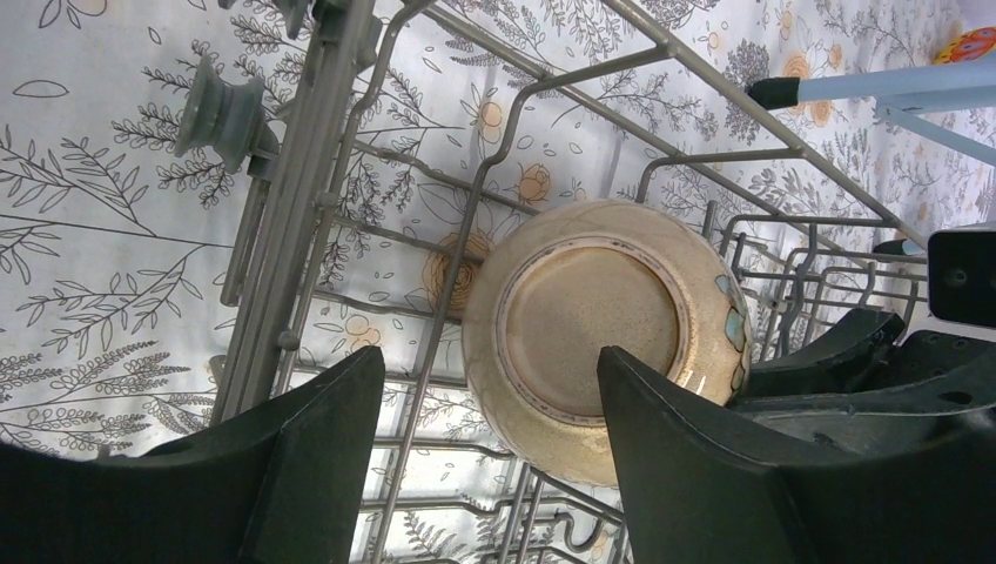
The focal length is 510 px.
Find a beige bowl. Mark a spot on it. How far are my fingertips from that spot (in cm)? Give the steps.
Where the fingertips would meet: pixel (493, 351), depth ≈ 14.9 cm
Beige bowl: pixel (603, 276), depth ≈ 15.5 cm
Forward = object depth - fingertip depth = 15.5 - 14.9 = 0.6 cm
Right of the fingertips ≈ 3.4 cm
Down from the fingertips ≈ -2.2 cm
Total distance = √(forward² + right² + down²) = √(0.6² + 3.4² + (-2.2)²) = 4.1 cm
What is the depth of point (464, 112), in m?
0.21
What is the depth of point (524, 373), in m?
0.16
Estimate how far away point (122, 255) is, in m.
0.16
